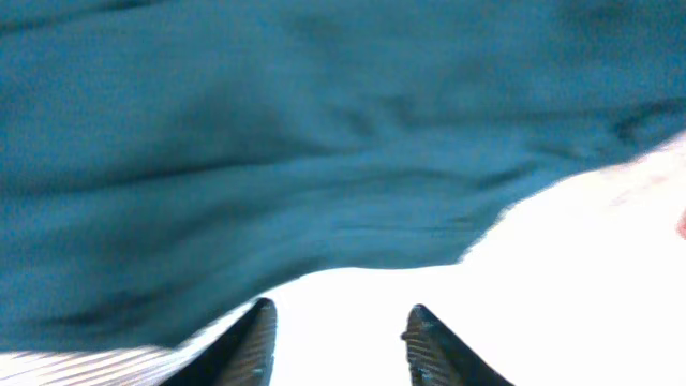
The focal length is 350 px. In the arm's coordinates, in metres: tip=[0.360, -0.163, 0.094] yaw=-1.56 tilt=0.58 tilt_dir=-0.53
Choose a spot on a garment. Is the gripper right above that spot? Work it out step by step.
Garment: at (255, 143)
Going straight down, the gripper lands at: (282, 260)
Error right in the image ≈ -0.015 m
Error up in the image ≈ 0.064 m
Image right, in the arm's axes = (cos(yaw), sin(yaw)) = (cos(-1.56), sin(-1.56)) = (0.011, -1.000)
Image up, in the arm's axes = (-sin(yaw), cos(yaw)) = (1.000, 0.011)
Move = error right × image right + error up × image up = -0.015 × (0.011, -1.000) + 0.064 × (1.000, 0.011) = (0.064, 0.016) m
New position = tip + move = (0.360, -0.163) + (0.064, 0.016) = (0.424, -0.147) m
Length of the move = √(0.064² + 0.016²) = 0.066 m
Lined up (within 0.02 m)? 0.066 ≥ 0.02, so no
